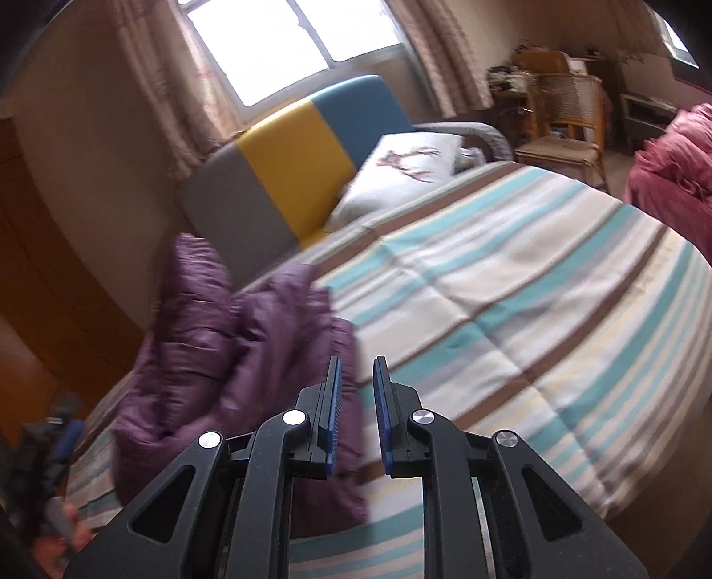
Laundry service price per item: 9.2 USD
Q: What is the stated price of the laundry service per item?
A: 9.2 USD
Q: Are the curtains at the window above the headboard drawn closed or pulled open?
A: Pulled open
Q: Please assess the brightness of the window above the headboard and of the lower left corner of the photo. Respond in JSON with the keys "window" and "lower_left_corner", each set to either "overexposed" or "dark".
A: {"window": "overexposed", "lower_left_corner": "dark"}
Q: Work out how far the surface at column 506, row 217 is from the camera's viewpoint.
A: About 13.7 inches
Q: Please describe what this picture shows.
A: A black two-fingered gripper is held over a bed with a striped cover, on which a crumpled purple garment and a white pillow with a deer design lie, in a room with a window and a chair in the background.
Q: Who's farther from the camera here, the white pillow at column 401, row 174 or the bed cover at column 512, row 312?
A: The white pillow
